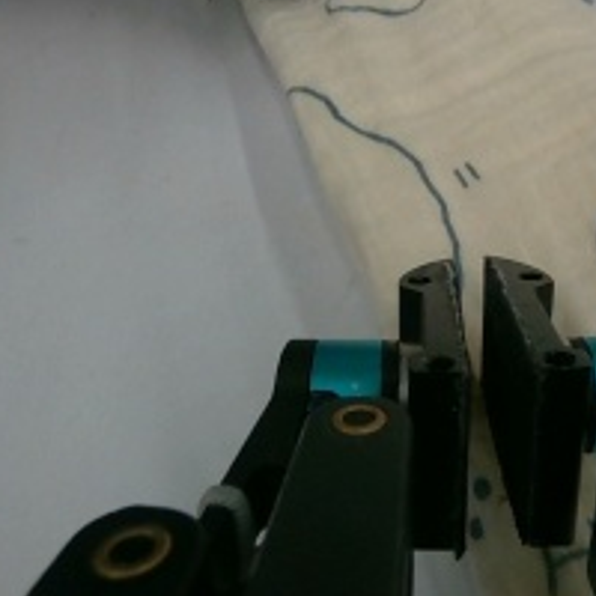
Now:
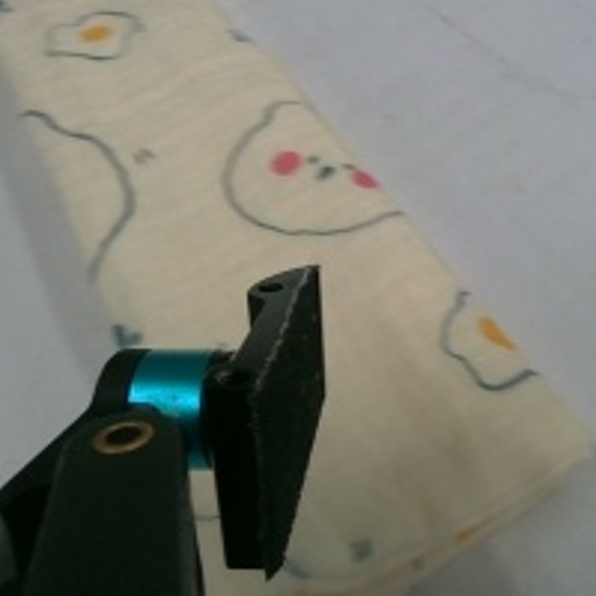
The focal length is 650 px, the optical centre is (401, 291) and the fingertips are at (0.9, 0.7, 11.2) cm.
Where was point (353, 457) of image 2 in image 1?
out of view
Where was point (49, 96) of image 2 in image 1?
[329, 71]
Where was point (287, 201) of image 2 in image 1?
out of view
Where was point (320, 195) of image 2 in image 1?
out of view
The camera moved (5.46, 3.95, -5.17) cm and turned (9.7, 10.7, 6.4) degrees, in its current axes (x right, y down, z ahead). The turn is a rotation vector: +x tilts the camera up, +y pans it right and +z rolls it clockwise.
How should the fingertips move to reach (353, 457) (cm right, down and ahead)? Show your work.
Same point in image 1: out of view, so can't triangulate
Depth by eye: about 12.5 cm
Right of the camera = (x - centre x) * depth / focal length = (353 - 401) * 12.5 / 650 = -0.9 cm
Down from the camera = (y - centre y) * depth / focal length = (457 - 291) * 12.5 / 650 = 3.2 cm
From the fingertips = (right, down, depth) - fingertips = (-0.9, 3.2, 12.5) - (0.9, 0.7, 11.2) = (-1.8, 2.5, 1.3) cm
Between the fingers? no
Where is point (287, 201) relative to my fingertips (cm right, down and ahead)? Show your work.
Same point in image 1: out of view, so can't triangulate
Depth by eye: about 16.2 cm
Right of the camera = (x - centre x) * depth / focal length = (287 - 401) * 16.2 / 650 = -2.8 cm
Down from the camera = (y - centre y) * depth / focal length = (201 - 291) * 16.2 / 650 = -2.2 cm
From the fingertips = (right, down, depth) - fingertips = (-2.8, -2.2, 16.2) - (0.9, 0.7, 11.2) = (-3.7, -2.9, 5.0) cm
Between the fingers? no
